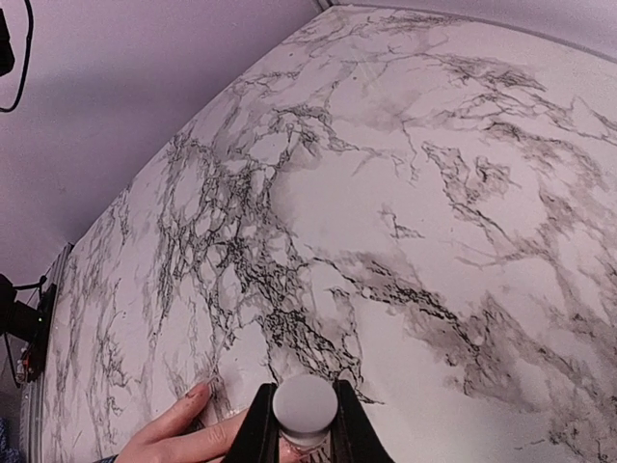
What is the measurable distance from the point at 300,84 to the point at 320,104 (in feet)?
0.230

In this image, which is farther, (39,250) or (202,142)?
(39,250)

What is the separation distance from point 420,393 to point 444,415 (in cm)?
1.6

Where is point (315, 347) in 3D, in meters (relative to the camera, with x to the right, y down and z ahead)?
(0.009, 0.065, 0.174)

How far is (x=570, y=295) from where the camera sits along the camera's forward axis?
0.113 metres

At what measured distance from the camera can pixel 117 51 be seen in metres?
0.450

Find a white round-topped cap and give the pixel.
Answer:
(305, 405)

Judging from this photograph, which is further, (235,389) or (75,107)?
(75,107)

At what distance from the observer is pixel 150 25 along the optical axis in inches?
17.66

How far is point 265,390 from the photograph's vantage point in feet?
0.271

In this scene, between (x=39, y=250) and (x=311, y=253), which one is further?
(x=39, y=250)

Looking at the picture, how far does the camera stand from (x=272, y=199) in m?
0.268

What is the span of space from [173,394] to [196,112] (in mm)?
499

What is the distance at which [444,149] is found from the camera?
0.197 metres

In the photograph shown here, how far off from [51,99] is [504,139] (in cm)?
64.9

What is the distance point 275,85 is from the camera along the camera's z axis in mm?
400

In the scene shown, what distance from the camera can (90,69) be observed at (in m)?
0.447

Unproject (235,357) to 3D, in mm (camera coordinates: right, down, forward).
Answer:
(-41, 82, 200)
